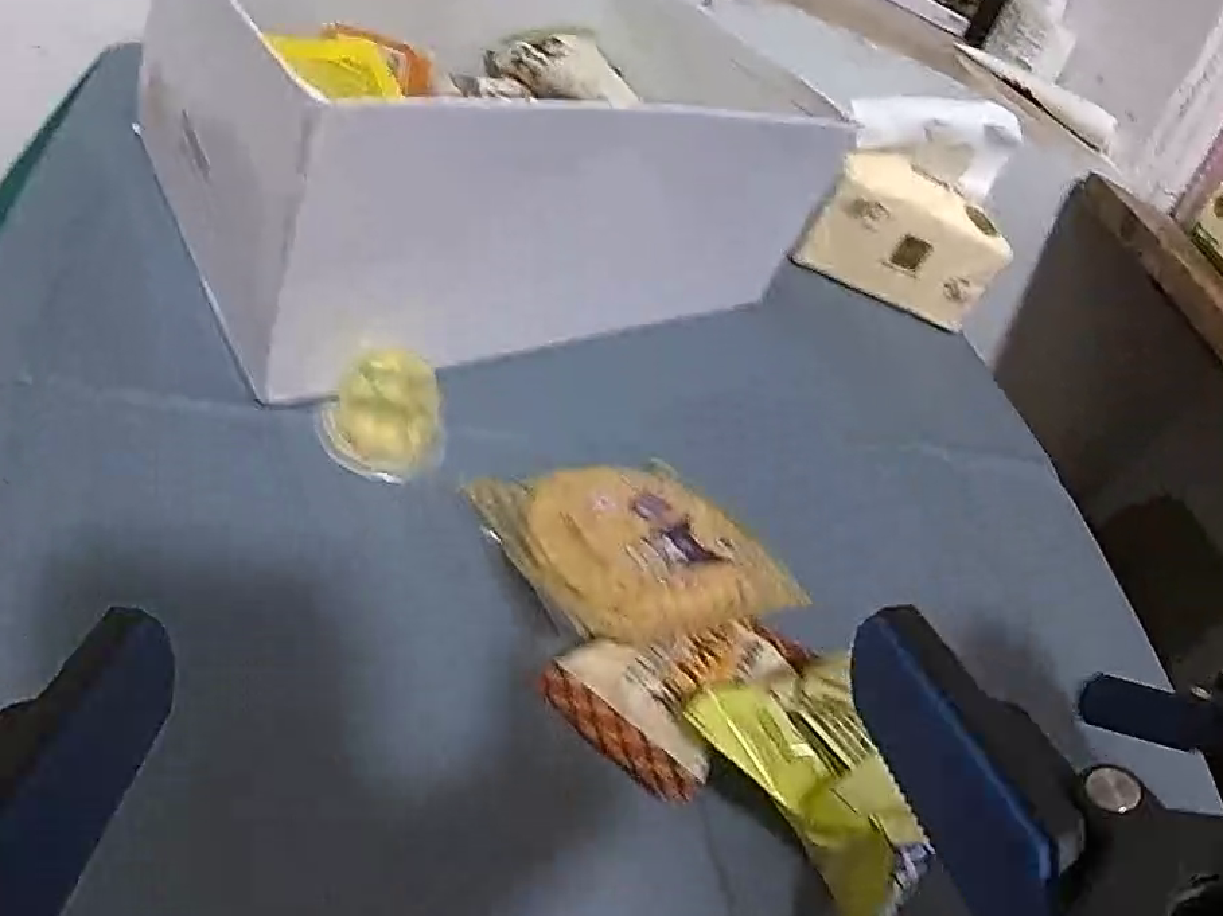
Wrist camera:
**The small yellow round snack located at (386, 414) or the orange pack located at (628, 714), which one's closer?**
orange pack

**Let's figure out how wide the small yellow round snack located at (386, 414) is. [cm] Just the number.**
4.2

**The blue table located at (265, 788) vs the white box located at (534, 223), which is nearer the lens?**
blue table

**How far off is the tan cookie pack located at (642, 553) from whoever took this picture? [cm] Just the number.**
25.5

